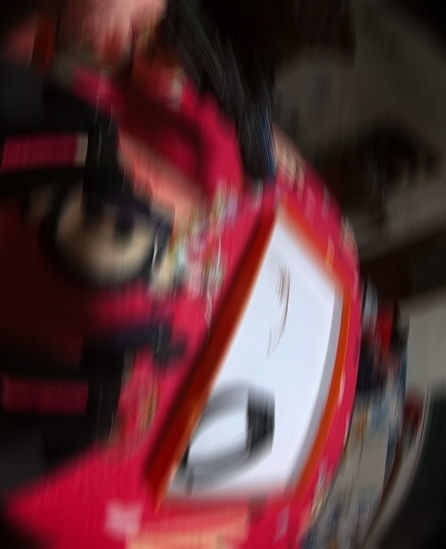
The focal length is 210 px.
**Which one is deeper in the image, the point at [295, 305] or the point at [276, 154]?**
The point at [276, 154].

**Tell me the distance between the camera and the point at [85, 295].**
110 mm.

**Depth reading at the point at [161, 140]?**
182 mm.

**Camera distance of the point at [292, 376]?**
202 mm.

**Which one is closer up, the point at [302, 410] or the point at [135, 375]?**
The point at [135, 375].

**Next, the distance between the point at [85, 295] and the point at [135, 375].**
60 mm.

